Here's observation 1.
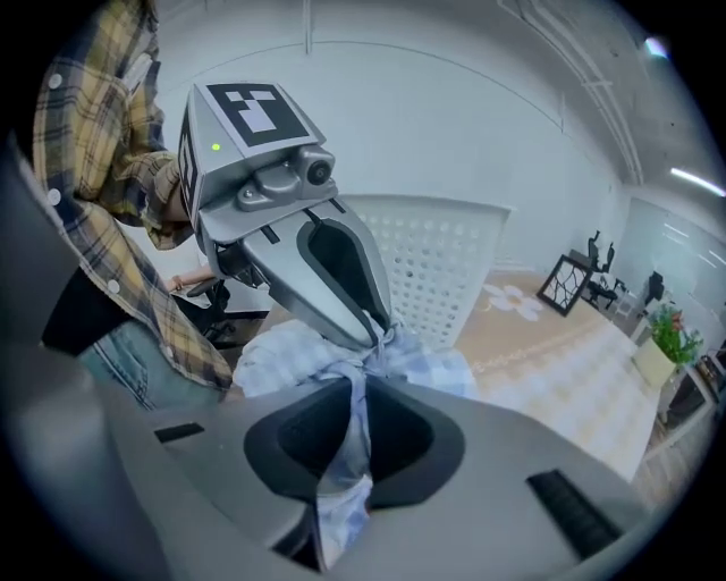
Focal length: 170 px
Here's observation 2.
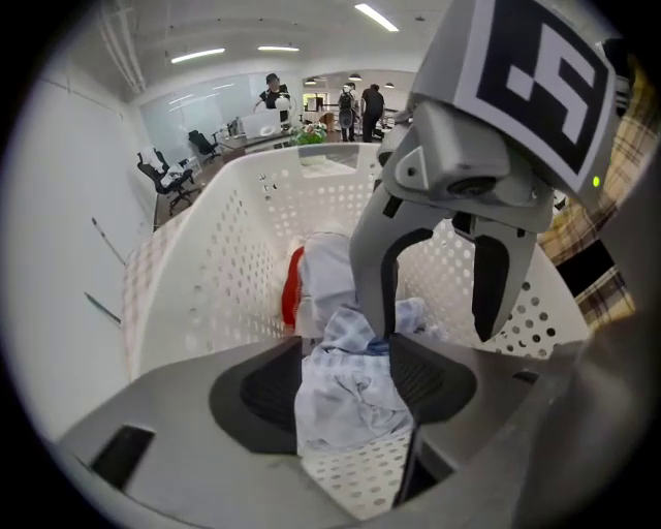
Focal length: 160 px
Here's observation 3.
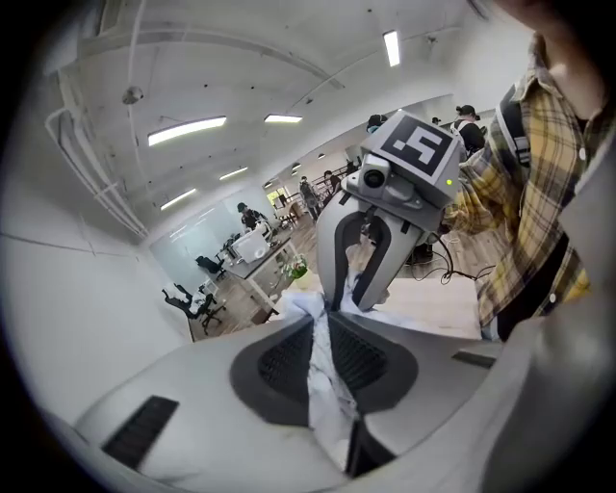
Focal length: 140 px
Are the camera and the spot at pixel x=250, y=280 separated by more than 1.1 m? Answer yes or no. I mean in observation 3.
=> yes
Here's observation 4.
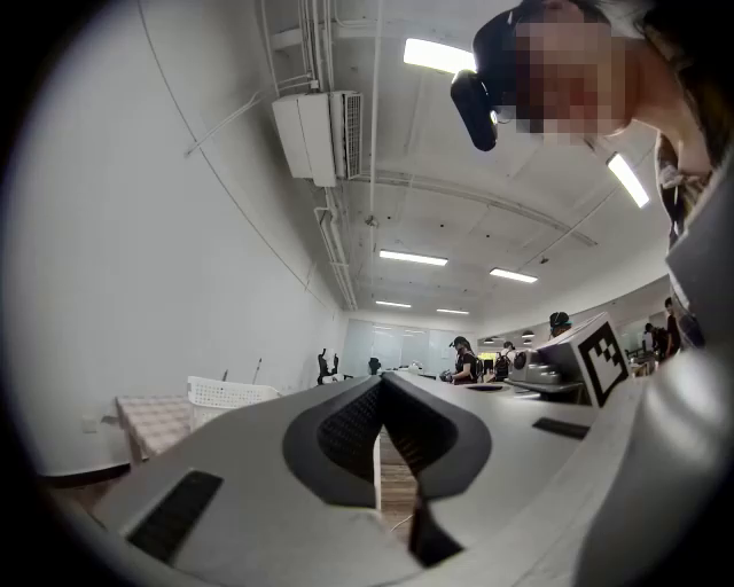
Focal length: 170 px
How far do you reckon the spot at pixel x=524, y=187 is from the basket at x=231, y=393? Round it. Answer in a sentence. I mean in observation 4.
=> The actual distance between the spot at pixel x=524, y=187 and the basket at x=231, y=393 is close to 3.24 m.
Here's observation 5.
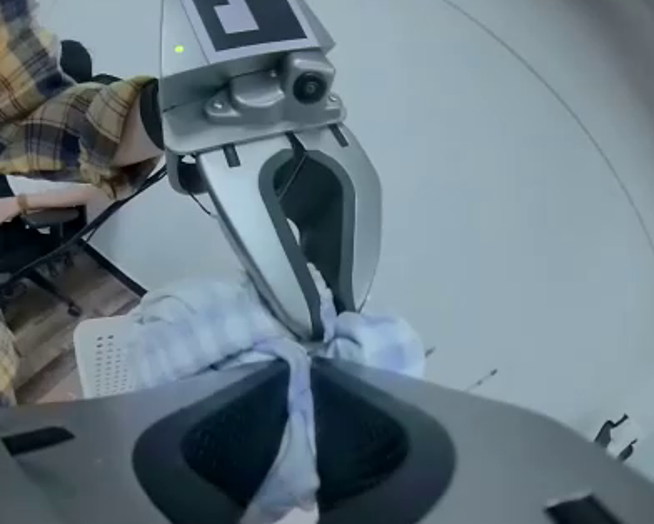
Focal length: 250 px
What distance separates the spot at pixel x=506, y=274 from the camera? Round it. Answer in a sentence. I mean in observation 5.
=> Relative to the camera, the spot at pixel x=506, y=274 sits at a depth of 1.11 m.
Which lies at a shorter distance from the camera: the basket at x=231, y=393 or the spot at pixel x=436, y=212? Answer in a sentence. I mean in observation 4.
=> Depth-wise, of the basket at x=231, y=393 and the spot at pixel x=436, y=212, the nearer is the basket at x=231, y=393.
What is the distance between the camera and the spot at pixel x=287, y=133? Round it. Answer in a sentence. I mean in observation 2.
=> In camera coordinates, the spot at pixel x=287, y=133 has a depth of 1.19 m.
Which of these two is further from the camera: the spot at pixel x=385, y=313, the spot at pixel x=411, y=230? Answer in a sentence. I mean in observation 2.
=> When the spot at pixel x=385, y=313 and the spot at pixel x=411, y=230 are compared by camera distance, the farther is the spot at pixel x=385, y=313.
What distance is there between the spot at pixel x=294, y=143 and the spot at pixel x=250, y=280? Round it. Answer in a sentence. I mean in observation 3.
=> From the spot at pixel x=294, y=143 to the spot at pixel x=250, y=280 it is 4.40 m.
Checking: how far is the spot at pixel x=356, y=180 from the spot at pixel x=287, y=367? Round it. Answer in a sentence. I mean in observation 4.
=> Going straight from the spot at pixel x=356, y=180 to the spot at pixel x=287, y=367 covers 2.92 m.
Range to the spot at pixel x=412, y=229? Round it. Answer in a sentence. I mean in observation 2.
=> Relative to the camera, the spot at pixel x=412, y=229 sits at a depth of 0.10 m.
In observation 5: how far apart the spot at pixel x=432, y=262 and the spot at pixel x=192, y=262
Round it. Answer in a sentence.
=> The distance separating the spot at pixel x=432, y=262 and the spot at pixel x=192, y=262 is roughly 1.21 m.
